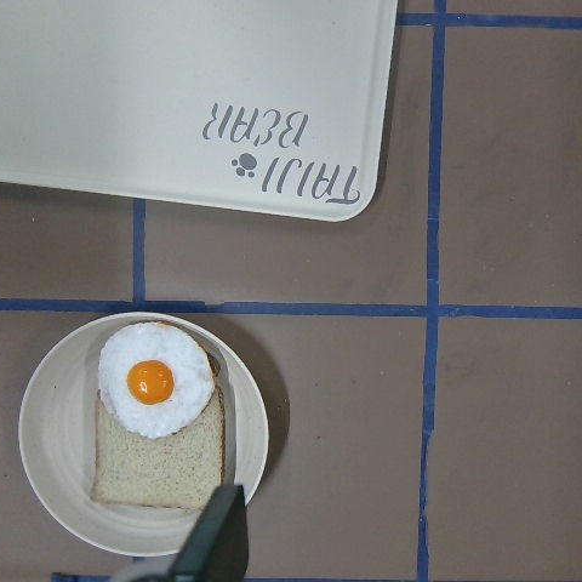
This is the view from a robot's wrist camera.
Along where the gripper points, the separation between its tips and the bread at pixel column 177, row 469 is 11.4 inches.
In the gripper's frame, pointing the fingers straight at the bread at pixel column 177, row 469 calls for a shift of 6.8 inches to the left and 4.8 inches down.
